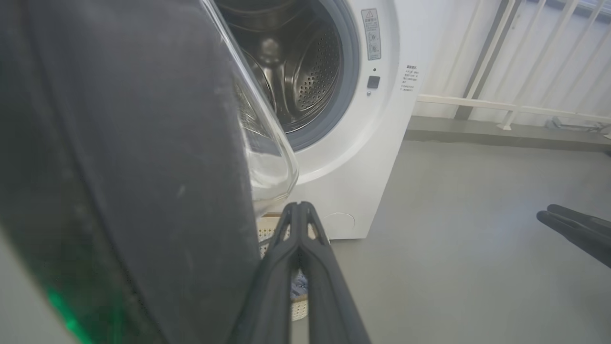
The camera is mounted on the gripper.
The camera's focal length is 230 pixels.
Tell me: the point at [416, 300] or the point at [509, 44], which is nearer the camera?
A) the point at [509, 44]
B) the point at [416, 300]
B
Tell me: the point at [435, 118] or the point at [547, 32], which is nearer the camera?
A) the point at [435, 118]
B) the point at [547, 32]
B
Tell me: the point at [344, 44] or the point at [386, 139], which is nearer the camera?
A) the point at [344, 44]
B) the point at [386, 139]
A
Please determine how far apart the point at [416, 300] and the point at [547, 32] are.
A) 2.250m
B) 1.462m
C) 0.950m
B
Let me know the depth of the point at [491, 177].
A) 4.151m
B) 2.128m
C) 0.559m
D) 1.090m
D
